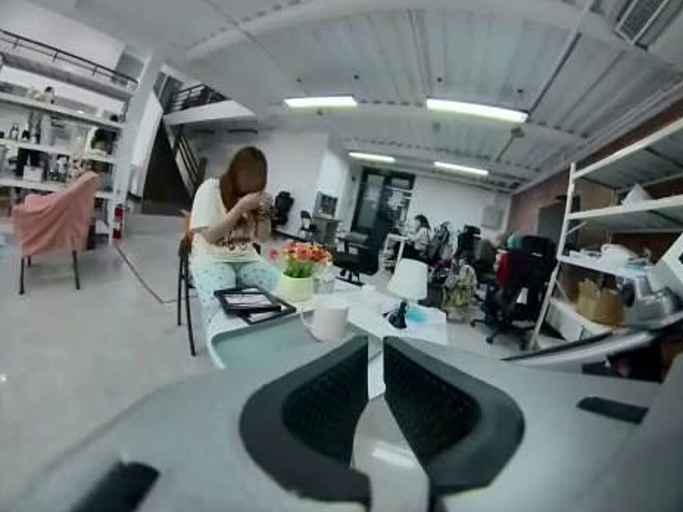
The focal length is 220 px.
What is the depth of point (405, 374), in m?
0.089
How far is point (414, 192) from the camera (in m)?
5.326
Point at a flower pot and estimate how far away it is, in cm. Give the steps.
Position in the image: (292, 290)
Endpoints: (277, 288), (312, 290)
Size in the image = √((312 − 277)² + (290 − 288)²) = 35 px
Actual size ≈ 11.2 cm
Depth = focal length × actual size / size in the image = 220 × 11.2 / 35 = 70.4 cm
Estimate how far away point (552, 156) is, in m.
3.510
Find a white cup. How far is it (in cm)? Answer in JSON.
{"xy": [331, 311], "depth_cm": 47.0}
